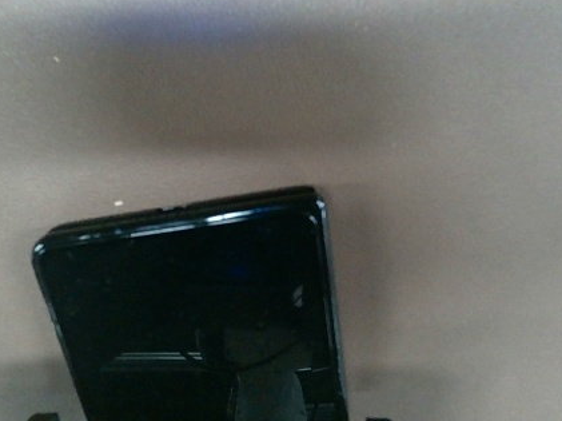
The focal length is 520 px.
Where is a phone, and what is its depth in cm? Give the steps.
Location: (192, 313)
Opposite edges: (80, 398), (340, 370)
Size in pixels = √((340 − 80)² + (398 − 370)²) = 262 px
Actual size ≈ 6.8 cm
Distance = focal length × actual size / size in pixels = 520 × 6.8 / 262 = 13.5 cm
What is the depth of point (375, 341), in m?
0.141
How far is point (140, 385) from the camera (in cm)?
13.4
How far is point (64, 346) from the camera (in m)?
0.130
